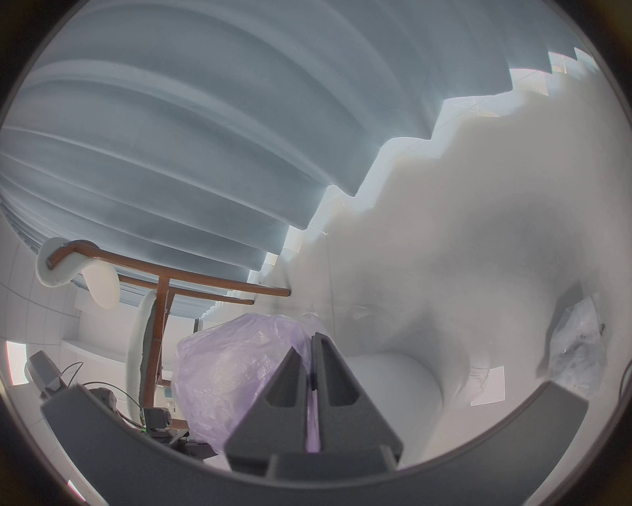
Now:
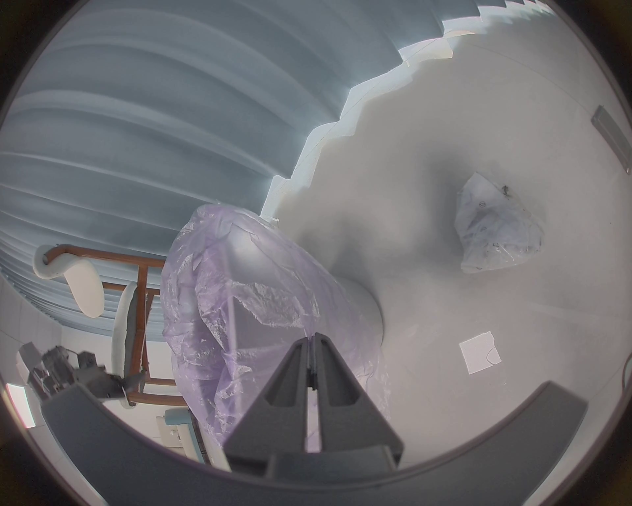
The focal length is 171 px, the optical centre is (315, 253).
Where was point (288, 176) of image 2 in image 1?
[352, 193]
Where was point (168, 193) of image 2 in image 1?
[199, 187]
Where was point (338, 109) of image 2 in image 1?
[431, 123]
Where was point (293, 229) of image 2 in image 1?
[350, 264]
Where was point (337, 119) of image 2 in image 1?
[428, 136]
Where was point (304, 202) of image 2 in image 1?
[371, 234]
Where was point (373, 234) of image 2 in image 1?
[458, 312]
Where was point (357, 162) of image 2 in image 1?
[453, 207]
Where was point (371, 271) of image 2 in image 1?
[444, 353]
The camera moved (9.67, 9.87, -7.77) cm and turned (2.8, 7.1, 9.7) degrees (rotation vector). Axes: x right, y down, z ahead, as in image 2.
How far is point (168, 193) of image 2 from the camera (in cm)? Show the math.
In image 1: (199, 187)
Lens distortion: too large to triangulate
Estimated depth ≈ 44.6 cm
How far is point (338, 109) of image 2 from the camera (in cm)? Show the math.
In image 1: (431, 123)
Lens distortion: too large to triangulate
Estimated depth ≈ 37.7 cm
